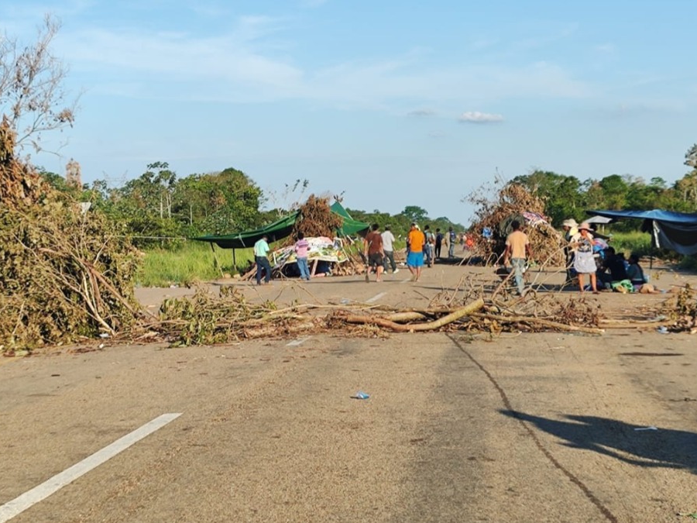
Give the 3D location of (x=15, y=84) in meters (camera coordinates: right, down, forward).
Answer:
(-8.25, -4.40, 23.18)

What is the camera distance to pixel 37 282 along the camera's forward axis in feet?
49.0

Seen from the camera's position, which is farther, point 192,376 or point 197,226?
point 197,226

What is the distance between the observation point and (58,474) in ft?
21.5

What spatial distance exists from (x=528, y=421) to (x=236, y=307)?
7889 millimetres

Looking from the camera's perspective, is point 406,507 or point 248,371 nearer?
point 406,507

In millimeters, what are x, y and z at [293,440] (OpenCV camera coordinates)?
(-434, 1424, 7359)

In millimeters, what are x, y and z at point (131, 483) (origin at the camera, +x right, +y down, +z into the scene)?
(-1455, 1490, 6236)

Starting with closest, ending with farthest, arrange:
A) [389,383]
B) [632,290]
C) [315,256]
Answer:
[389,383] → [632,290] → [315,256]

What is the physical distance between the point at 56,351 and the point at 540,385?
801 centimetres

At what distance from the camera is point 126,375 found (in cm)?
1134

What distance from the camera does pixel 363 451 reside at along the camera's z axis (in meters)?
6.96

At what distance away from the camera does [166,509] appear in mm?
5650

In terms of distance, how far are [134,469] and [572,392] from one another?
4.63 metres

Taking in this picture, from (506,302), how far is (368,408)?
7.34m

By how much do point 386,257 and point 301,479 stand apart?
90.9 ft

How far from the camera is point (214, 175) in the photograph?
7321 centimetres

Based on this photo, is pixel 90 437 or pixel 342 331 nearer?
pixel 90 437

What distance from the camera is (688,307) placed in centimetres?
1495

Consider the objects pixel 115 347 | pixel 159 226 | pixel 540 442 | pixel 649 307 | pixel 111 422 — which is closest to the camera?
pixel 540 442

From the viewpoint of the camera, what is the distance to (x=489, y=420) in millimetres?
7948

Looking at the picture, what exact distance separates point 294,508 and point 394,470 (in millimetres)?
1027

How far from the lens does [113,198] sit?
5002 cm
